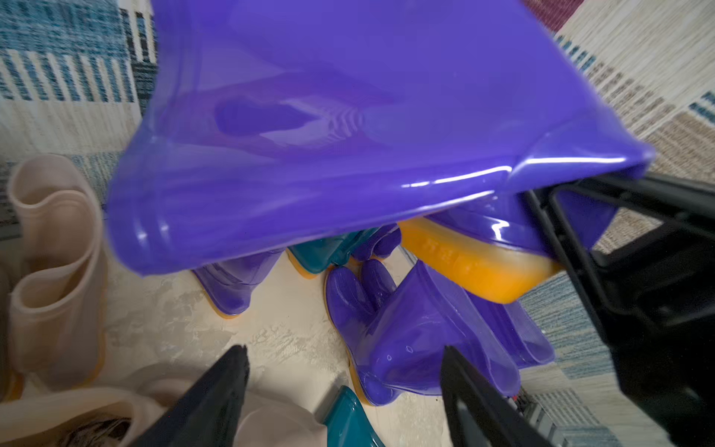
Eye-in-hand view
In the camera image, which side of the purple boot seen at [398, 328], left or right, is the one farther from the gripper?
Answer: right
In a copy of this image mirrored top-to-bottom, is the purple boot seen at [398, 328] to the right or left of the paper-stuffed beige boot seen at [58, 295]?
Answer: right
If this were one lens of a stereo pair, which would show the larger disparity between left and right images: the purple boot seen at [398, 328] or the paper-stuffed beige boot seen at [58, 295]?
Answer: the paper-stuffed beige boot
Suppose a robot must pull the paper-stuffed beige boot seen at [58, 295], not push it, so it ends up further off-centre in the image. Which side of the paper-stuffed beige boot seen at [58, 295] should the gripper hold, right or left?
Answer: left
